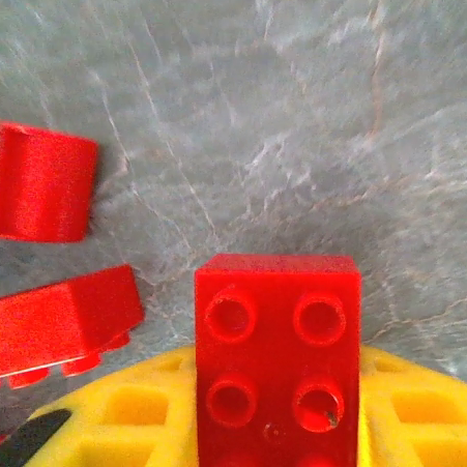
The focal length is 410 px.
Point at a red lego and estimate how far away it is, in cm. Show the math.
Location: (276, 317)
Edge pixels: (197, 360), (357, 360)
Span in pixels = 357 - 197 = 160 px
Physical span: about 3.0 cm
Distance from the camera = focal length * physical span / span in pixels = 410 * 3.0 / 160 = 7.7 cm
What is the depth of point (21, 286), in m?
0.135
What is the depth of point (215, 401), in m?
0.075
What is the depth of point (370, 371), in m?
0.078
